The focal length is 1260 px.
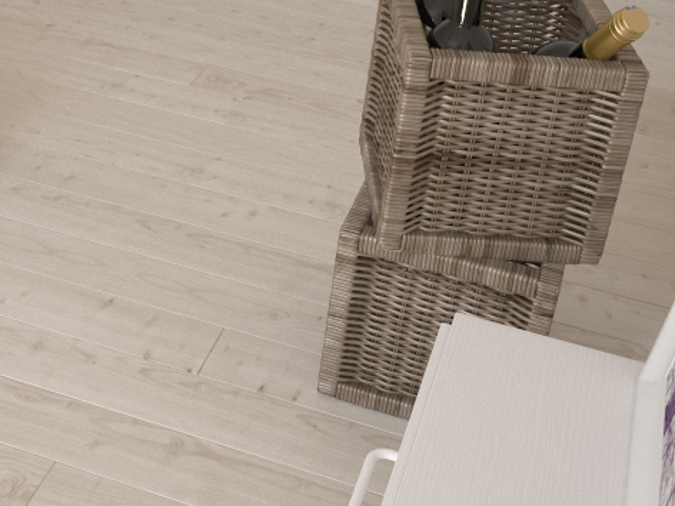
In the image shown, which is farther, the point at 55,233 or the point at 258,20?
the point at 258,20

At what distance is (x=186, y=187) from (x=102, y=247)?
0.75 feet

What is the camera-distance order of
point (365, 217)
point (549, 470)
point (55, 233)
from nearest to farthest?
point (549, 470) < point (365, 217) < point (55, 233)

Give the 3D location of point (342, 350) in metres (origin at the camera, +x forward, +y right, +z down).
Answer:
(1.70, 0.00, 0.13)

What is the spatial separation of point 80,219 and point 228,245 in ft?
0.80

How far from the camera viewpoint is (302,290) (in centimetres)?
193

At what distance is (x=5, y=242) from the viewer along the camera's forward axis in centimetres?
193

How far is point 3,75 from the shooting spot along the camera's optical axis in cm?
237

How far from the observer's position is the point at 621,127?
149 cm

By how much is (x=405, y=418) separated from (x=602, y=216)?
0.39 metres

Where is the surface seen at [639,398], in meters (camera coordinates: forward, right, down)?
(1.11, 0.25, 0.12)

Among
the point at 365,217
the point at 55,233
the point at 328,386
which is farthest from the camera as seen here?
the point at 55,233

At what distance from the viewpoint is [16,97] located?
2308 millimetres

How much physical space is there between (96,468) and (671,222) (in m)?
1.13

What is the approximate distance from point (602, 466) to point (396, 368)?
666 millimetres

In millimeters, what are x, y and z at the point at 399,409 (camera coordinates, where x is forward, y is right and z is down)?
(1723, 80, 204)

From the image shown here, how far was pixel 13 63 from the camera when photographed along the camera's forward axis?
7.93ft

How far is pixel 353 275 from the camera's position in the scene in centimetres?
163

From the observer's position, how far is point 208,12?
272cm

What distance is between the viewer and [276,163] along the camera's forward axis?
87.7 inches

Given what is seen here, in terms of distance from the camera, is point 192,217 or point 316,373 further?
point 192,217

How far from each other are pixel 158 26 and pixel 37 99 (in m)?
0.42

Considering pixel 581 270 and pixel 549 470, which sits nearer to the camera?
pixel 549 470
